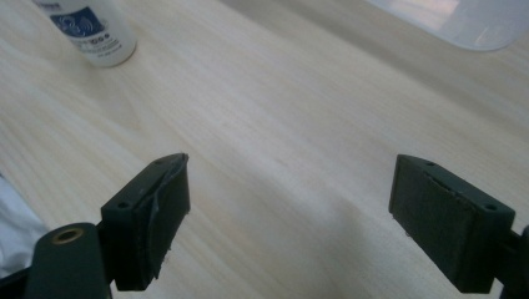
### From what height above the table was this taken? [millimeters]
129 millimeters

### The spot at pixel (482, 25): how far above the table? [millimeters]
0 millimeters

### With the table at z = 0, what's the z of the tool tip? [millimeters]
21 millimeters

